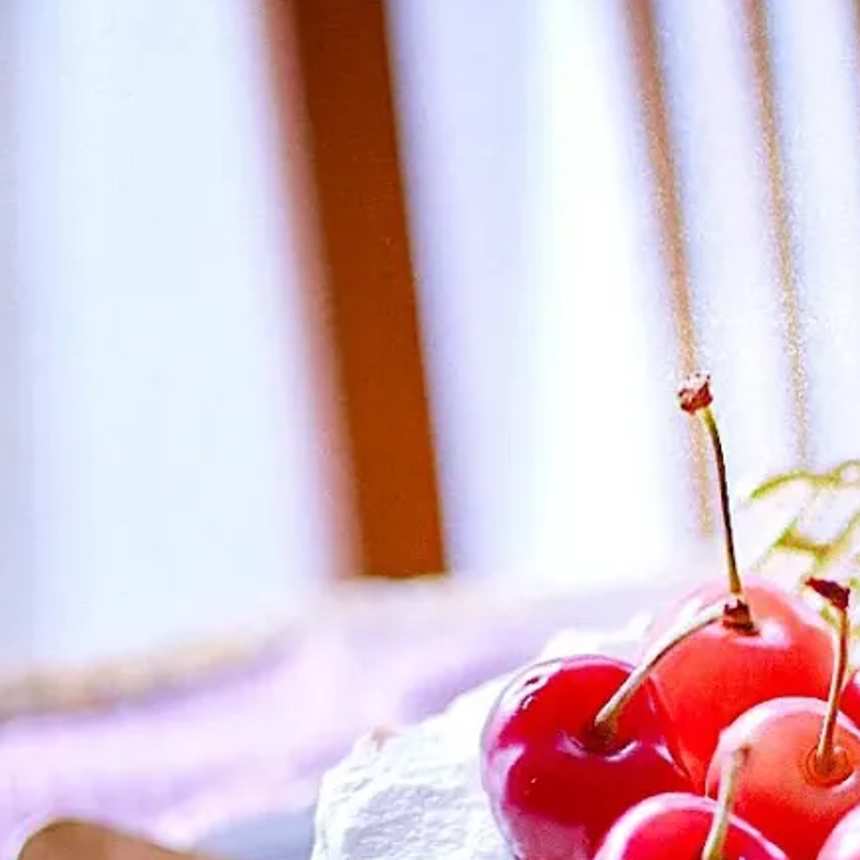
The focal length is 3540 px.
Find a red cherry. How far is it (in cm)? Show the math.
Location: (742, 637)
Opposite edges: (702, 375), (706, 771)
Size in the image = √((706 - 702)² + (771 - 375)²) = 396 px
Real size ≈ 4.5 cm
Distance = focal length × real size / size in the image = 3540 × 4.5 / 396 = 40.2 cm
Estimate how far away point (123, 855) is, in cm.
47.0
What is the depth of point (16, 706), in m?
0.582
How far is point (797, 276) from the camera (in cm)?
60.7
